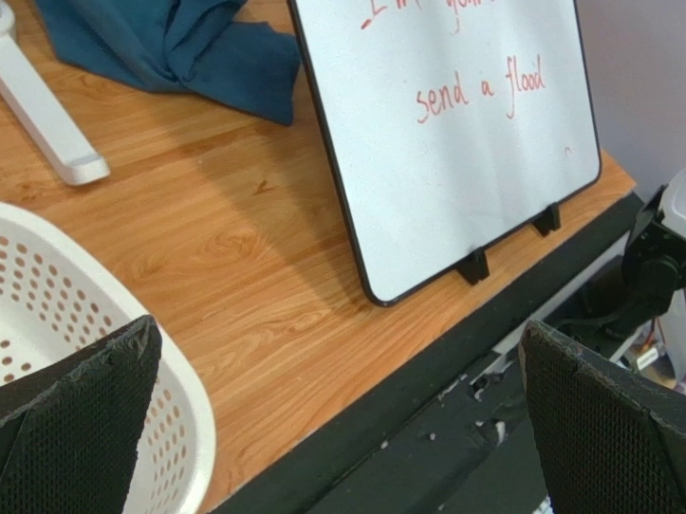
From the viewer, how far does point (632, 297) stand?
1.909 feet

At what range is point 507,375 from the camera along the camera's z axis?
0.56 meters

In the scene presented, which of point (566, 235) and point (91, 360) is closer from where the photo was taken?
point (91, 360)

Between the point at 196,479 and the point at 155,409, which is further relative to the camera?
the point at 155,409

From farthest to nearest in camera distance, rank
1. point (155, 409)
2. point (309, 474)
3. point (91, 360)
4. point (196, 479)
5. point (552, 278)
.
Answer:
point (552, 278) > point (309, 474) > point (155, 409) > point (196, 479) > point (91, 360)

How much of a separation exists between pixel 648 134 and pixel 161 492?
2.542 ft

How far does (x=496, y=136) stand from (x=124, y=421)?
544mm

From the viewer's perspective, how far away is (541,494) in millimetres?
500

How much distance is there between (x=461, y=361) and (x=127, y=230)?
12.06 inches

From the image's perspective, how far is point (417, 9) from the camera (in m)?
0.53

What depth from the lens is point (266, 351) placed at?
1.573 ft

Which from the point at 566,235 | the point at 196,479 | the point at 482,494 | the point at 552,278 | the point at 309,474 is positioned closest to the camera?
the point at 196,479

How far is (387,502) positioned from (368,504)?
0.02 m

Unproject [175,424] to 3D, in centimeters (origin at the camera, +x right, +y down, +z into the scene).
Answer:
(-9.8, 9.8, 35.9)

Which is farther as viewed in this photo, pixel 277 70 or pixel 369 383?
pixel 277 70

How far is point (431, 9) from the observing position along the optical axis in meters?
0.54

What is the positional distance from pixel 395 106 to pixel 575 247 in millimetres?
316

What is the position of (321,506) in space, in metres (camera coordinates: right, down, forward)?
(-0.015, 0.173, 0.427)

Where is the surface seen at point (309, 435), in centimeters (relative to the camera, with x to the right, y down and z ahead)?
(-2.5, 13.3, 45.7)

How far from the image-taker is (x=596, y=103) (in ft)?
2.86

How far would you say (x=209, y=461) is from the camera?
0.33 meters

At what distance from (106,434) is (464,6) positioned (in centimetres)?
55.2

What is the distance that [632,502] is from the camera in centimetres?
9.1
